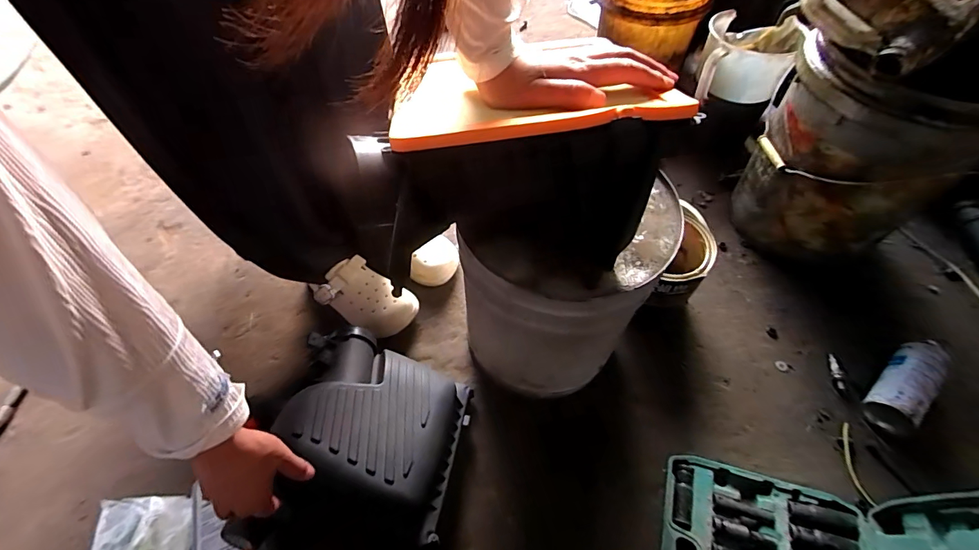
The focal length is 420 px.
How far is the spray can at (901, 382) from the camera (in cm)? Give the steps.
Endpoints: (936, 341), (883, 431)
Actual size ~ 16.2 cm
Size in the image = sqrt((936 - 883)**2 + (431 - 341)**2) = 104 px
Depth = focal length * actual size / size in the image = 420 * 16.2 / 104 = 65.4 cm
